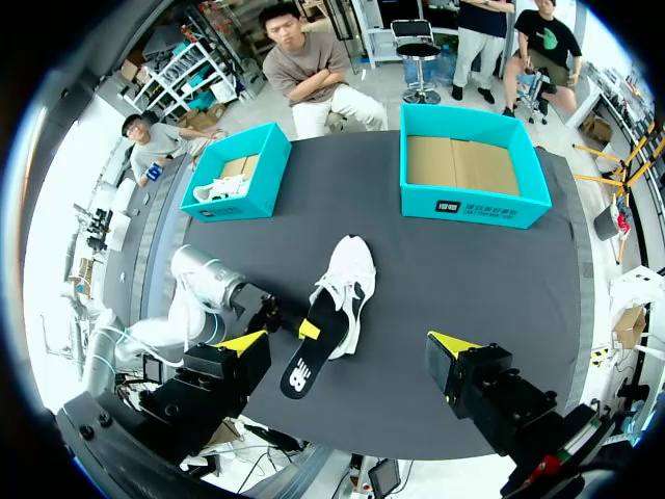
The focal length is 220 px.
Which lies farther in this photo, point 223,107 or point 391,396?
point 223,107

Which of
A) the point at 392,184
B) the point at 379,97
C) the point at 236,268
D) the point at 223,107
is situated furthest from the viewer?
the point at 223,107

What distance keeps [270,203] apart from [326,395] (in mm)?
581

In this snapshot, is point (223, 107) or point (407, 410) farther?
point (223, 107)

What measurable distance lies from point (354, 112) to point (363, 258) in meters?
1.081

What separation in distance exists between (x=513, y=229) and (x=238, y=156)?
1018 mm

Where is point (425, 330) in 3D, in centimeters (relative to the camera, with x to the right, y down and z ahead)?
(17.8, 17.2, 46.7)

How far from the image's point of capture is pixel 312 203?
63.0cm

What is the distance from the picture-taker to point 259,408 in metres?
0.501

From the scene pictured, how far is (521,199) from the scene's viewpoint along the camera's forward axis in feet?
1.156

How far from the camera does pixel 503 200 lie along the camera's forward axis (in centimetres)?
37.3

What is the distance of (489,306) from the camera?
439 millimetres

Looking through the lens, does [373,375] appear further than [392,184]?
No

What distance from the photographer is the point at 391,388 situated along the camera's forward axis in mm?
446

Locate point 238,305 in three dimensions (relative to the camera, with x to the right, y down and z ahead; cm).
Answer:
(-21.3, 9.5, 37.6)

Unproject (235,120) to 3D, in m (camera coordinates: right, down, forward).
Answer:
(-1.591, -1.903, 2.324)

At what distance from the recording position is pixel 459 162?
0.545m

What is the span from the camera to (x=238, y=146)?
2.310ft

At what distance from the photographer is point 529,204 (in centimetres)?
35.2

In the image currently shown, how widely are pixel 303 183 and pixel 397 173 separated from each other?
0.958 feet

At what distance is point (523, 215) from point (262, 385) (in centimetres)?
83.3

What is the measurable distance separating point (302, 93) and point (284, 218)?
0.878 meters

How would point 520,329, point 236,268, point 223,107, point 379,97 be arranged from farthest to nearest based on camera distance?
1. point 223,107
2. point 379,97
3. point 236,268
4. point 520,329
